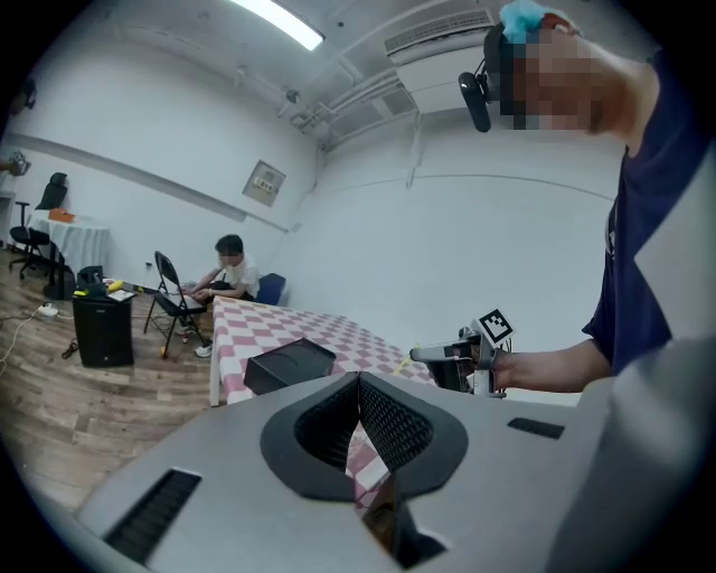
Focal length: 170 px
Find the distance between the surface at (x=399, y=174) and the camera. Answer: 1.397 meters
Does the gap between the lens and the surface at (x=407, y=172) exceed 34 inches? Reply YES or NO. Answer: YES
